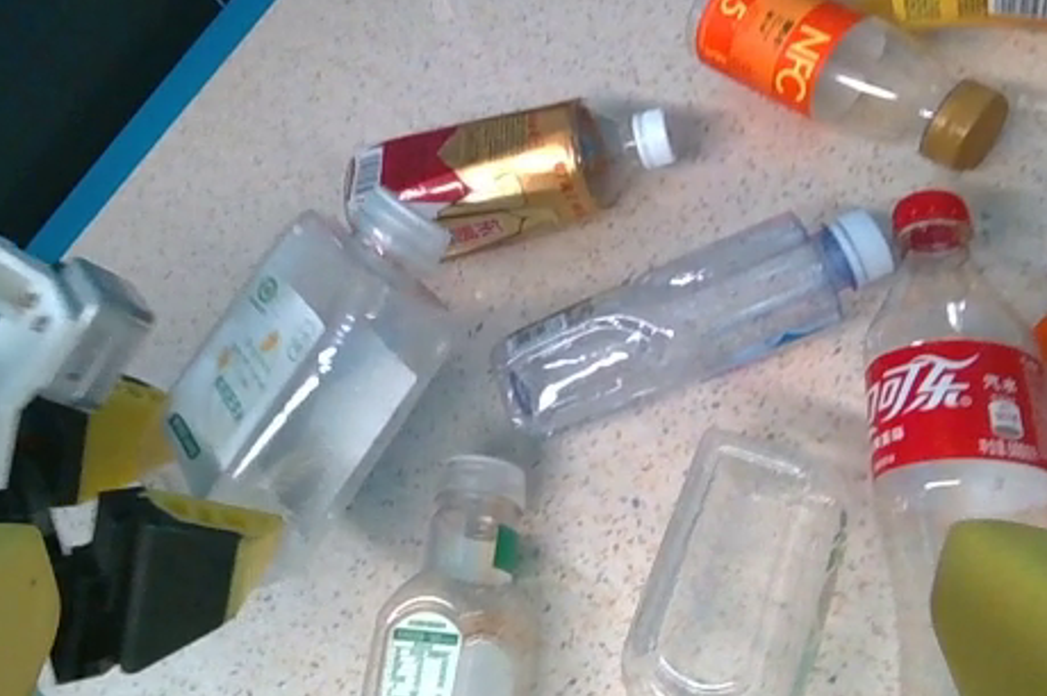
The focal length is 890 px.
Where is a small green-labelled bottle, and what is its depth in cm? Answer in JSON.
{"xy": [451, 658], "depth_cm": 34.1}
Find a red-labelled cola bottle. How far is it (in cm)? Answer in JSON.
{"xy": [952, 412], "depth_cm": 30.7}
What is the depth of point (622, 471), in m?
0.415
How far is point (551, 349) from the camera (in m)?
0.401
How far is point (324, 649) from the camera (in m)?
0.431
